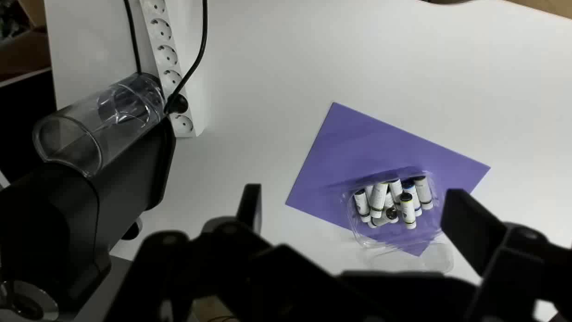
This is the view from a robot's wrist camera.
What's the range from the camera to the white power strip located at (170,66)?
Seen from the camera, the white power strip located at (170,66) lies at a depth of 0.589 meters.
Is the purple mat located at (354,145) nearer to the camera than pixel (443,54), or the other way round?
Weighing pixel (443,54) against the purple mat located at (354,145) for camera distance, the nearer is pixel (443,54).
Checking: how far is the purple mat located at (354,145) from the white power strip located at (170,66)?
The distance from the purple mat located at (354,145) to the white power strip located at (170,66) is 0.363 meters.
